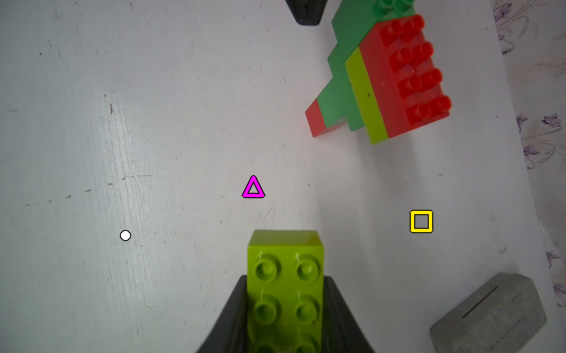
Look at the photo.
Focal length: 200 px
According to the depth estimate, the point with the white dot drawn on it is 0.195 metres from the camera.
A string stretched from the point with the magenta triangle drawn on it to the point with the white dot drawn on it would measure 0.133 metres.
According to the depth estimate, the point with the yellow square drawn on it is 0.279 metres from the camera.
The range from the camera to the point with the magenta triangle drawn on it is 0.228 metres.
